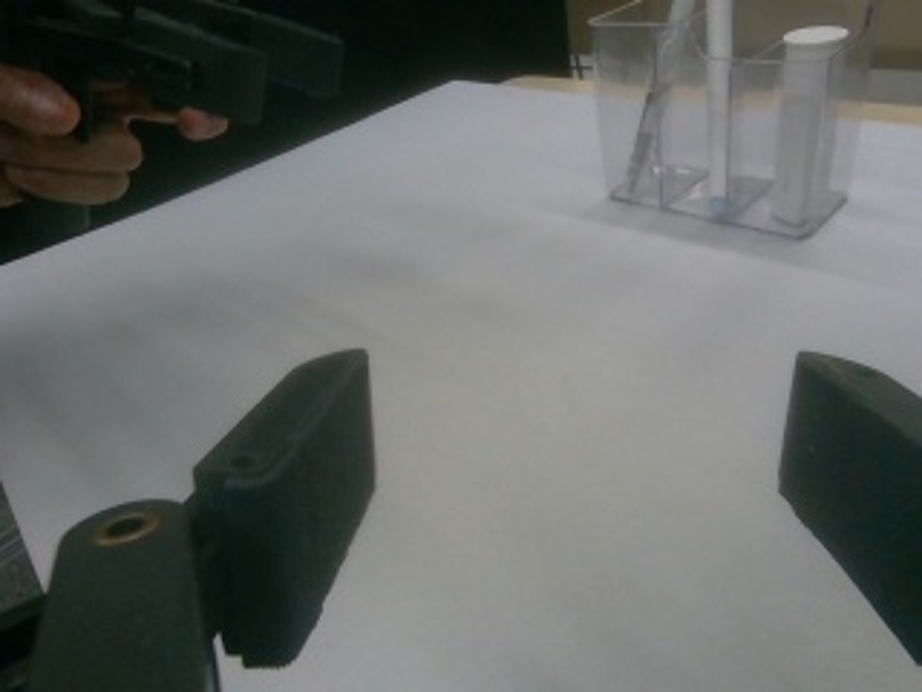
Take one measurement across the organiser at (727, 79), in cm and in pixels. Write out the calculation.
Physical span ≈ 13.0 cm
Edge pixels: (600, 118), (857, 118)
Span in the image = 857 - 600 = 257 px
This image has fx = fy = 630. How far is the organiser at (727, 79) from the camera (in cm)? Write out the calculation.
Depth = focal length · physical span / span in the image = 630 · 13.0 / 257 = 31.9 cm
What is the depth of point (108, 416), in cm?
29.1
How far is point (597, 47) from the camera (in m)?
0.331
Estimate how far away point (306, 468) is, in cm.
7.5
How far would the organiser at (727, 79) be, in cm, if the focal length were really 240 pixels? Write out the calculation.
Depth = focal length · physical span / span in the image = 240 · 13.0 / 257 = 12.1 cm
